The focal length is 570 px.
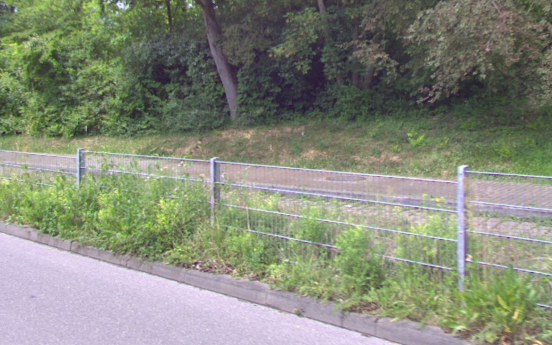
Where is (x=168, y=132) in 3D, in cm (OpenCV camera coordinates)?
(-346, -126, 1824)

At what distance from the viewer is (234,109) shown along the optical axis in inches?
648

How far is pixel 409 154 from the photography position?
468 inches

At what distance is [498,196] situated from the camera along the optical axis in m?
8.20

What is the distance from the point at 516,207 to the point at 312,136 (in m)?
7.49

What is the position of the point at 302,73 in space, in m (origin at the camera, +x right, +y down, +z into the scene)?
(0.76, -2.69, 15.55)

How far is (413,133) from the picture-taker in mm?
13050

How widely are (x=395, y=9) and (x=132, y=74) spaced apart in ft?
33.4

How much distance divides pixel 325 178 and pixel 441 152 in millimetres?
2526

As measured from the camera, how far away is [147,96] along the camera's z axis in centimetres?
1832

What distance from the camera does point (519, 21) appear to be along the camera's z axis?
979 cm

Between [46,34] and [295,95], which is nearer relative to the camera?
[295,95]

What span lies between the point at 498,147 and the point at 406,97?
4.34 metres

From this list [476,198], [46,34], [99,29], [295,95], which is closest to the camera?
[476,198]

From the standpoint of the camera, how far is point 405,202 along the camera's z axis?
331 inches

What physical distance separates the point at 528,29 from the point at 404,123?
4.10 m

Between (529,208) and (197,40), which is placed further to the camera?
(197,40)

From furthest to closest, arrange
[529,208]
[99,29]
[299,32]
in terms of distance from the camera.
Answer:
1. [99,29]
2. [299,32]
3. [529,208]

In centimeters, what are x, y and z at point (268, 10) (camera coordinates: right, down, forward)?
(-19, -404, 1421)

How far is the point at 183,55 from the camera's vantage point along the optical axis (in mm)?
17439

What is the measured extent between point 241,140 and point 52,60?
9.69 meters

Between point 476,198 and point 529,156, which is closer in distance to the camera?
point 476,198

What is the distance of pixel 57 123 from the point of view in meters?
21.6
